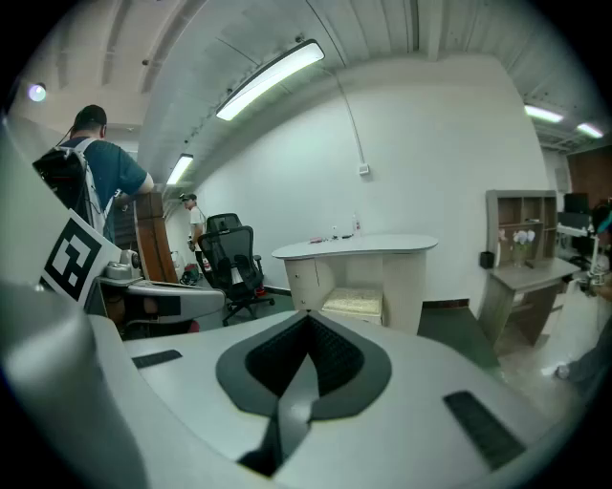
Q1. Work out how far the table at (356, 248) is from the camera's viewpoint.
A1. It's 856 millimeters away.

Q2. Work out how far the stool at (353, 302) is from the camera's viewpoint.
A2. It's 829 millimeters away.

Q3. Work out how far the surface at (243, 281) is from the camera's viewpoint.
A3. It's 1280 millimeters away.

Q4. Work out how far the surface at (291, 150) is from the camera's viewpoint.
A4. It's 1400 millimeters away.

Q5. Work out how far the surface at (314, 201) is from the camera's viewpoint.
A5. It's 1392 millimeters away.

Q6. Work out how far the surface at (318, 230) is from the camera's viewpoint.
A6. It's 1425 millimeters away.

